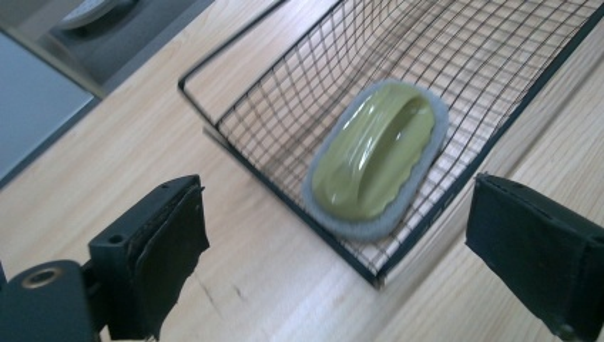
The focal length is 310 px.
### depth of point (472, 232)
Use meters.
Around 0.093 meters

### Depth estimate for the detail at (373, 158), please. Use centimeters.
Around 21.9 centimeters

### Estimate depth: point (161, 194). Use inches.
Around 3.1 inches

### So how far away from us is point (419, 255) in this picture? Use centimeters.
Around 21.8 centimeters

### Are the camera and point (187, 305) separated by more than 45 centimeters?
Nope

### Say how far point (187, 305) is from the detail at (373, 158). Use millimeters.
Around 187 millimeters

